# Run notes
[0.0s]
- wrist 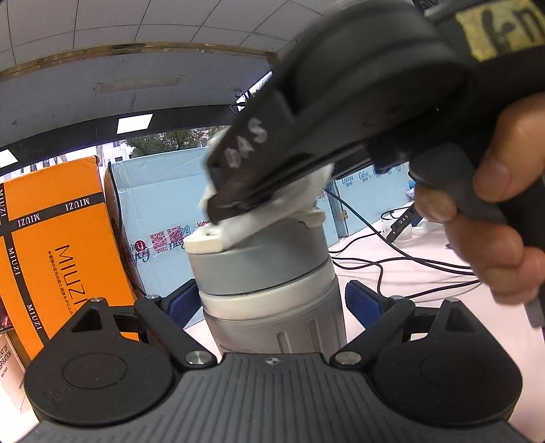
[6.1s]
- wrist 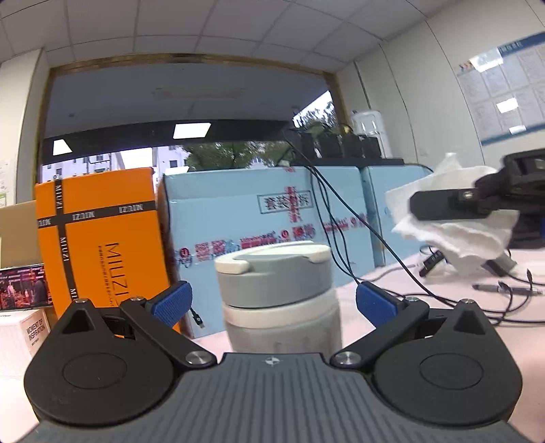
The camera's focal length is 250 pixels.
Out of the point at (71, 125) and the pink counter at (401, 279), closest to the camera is the pink counter at (401, 279).
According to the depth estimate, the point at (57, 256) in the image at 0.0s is 23.3 cm from the camera.
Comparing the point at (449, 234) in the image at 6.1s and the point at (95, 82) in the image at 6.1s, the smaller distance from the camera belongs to the point at (449, 234) in the image at 6.1s.
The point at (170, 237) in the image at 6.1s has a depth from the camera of 37.8 cm.
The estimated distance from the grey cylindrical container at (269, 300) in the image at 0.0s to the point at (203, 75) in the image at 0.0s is 345.7 cm.
